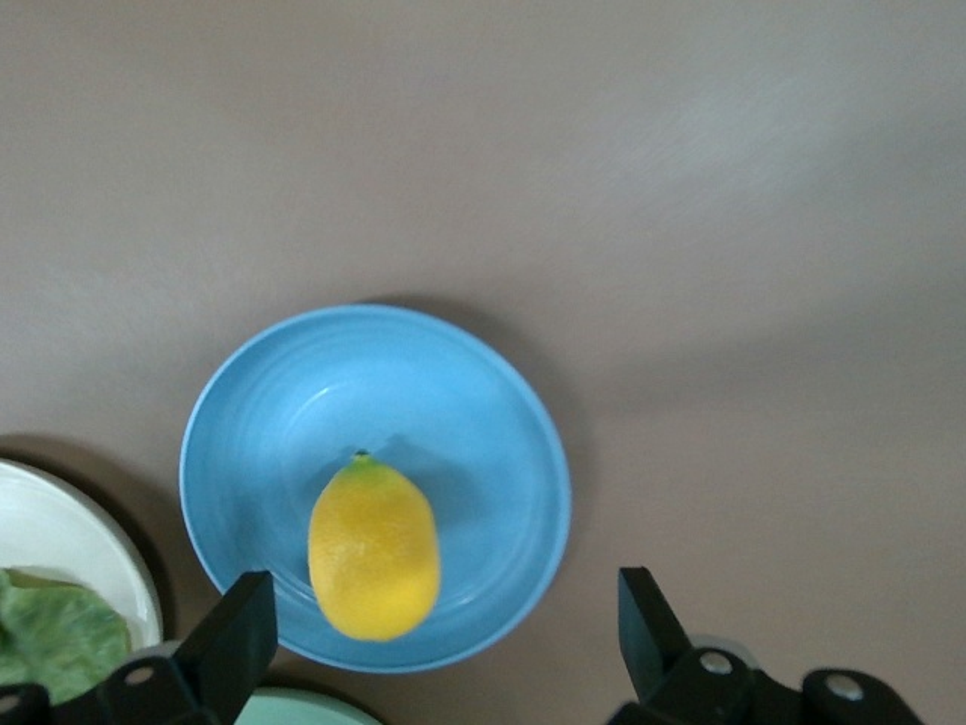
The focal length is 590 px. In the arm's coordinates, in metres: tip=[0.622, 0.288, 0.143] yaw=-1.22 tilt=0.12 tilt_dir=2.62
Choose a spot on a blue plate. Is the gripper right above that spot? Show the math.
Blue plate: pixel (453, 393)
Where the gripper would land: (486, 433)
Gap right in the image ≈ -0.016 m
Gap up in the image ≈ 0.021 m
Image right, in the arm's axes = (cos(yaw), sin(yaw)) = (cos(-1.22), sin(-1.22)) = (0.344, -0.939)
Image up, in the arm's axes = (-sin(yaw), cos(yaw)) = (0.939, 0.344)
Move = gap right · image right + gap up · image up = -0.016 · (0.344, -0.939) + 0.021 · (0.939, 0.344) = (0.014, 0.022) m
New position = tip + move = (0.622, 0.288) + (0.014, 0.022) = (0.636, 0.310) m
Distance to move = √(0.014² + 0.022²) = 0.026 m
Lined up (within 0.02 m)? 0.026 ≥ 0.02, so no
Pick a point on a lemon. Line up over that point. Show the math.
Lemon: pixel (375, 547)
Where the gripper would land: (486, 433)
Gap right in the image ≈ -0.046 m
Gap up in the image ≈ -0.038 m
Image right, in the arm's axes = (cos(yaw), sin(yaw)) = (cos(-1.22), sin(-1.22)) = (0.344, -0.939)
Image up, in the arm's axes = (-sin(yaw), cos(yaw)) = (0.939, 0.344)
Move = gap right · image right + gap up · image up = -0.046 · (0.344, -0.939) + (-0.038) · (0.939, 0.344) = (-0.052, 0.030) m
New position = tip + move = (0.622, 0.288) + (-0.052, 0.030) = (0.570, 0.318) m
Distance to move = √((-0.052)² + 0.030²) = 0.060 m
Already lined up (within 0.02 m)? 0.060 ≥ 0.02, so no
